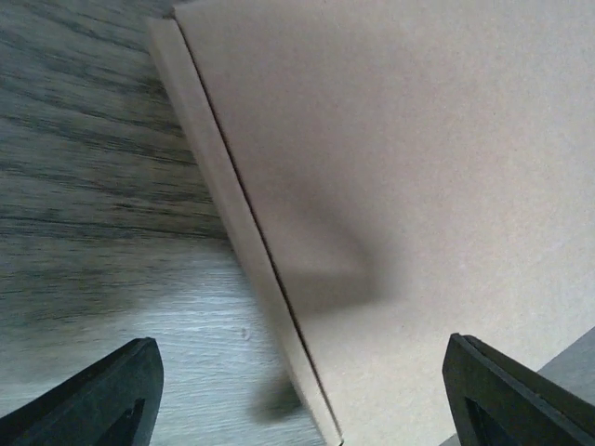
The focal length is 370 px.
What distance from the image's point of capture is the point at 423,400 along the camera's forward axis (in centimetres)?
13.1

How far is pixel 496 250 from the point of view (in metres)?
0.142

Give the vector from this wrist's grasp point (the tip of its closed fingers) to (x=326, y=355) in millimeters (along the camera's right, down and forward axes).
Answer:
(7, 6, 20)

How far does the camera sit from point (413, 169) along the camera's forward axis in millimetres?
122

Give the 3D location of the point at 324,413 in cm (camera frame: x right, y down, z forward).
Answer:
(0.8, 6.0, 11.6)

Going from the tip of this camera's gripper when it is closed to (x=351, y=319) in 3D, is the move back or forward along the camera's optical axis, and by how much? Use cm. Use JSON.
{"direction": "forward", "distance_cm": 2.3}

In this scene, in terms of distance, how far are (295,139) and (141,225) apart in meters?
0.052

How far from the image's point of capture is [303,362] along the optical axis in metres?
0.114

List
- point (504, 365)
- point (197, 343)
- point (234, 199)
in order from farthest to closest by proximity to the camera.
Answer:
point (197, 343)
point (234, 199)
point (504, 365)

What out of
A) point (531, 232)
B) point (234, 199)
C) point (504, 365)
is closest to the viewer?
point (504, 365)

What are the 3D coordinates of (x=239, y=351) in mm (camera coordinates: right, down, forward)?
(-22, 45, 131)

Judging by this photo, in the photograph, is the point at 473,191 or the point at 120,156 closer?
the point at 120,156

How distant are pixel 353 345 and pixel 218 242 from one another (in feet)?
0.182

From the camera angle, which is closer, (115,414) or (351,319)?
(115,414)

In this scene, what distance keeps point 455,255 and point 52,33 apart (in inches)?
5.52

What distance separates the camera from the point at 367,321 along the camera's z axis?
121 millimetres

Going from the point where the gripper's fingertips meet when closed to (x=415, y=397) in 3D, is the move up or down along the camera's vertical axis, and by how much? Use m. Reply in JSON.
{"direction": "down", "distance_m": 0.027}

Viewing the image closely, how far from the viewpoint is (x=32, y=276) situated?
10.0cm

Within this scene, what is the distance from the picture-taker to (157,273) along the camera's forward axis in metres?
0.114

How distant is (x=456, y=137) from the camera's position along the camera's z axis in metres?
0.129

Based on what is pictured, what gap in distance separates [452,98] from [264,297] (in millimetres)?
94

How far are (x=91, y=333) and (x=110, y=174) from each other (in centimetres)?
4.9

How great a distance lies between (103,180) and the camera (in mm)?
102

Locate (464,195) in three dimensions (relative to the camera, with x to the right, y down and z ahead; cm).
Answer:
(6.0, -1.1, 13.3)

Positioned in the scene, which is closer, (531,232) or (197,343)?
(197,343)

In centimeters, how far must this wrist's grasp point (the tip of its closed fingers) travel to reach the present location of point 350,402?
3.7

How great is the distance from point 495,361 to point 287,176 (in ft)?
0.224
